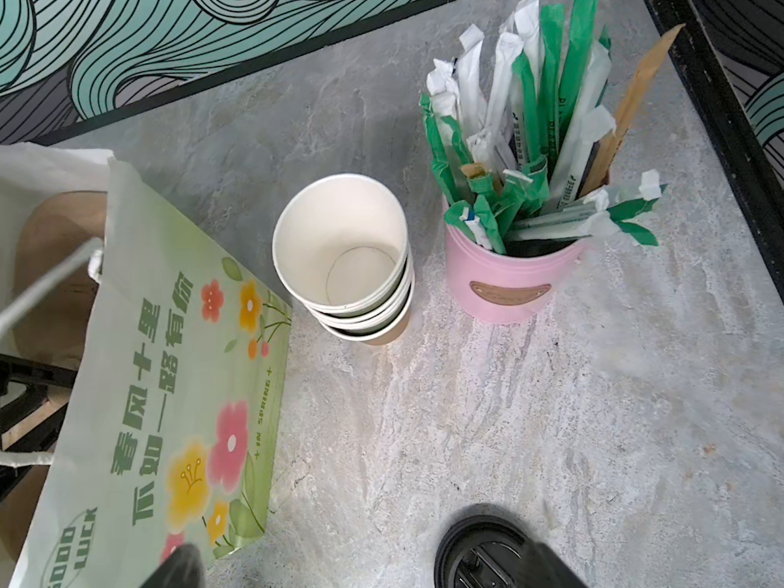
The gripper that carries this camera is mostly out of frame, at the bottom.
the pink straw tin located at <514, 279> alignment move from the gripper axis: right: 4.3 inches; down: 1.0 inches
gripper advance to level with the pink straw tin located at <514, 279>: 8.5 inches
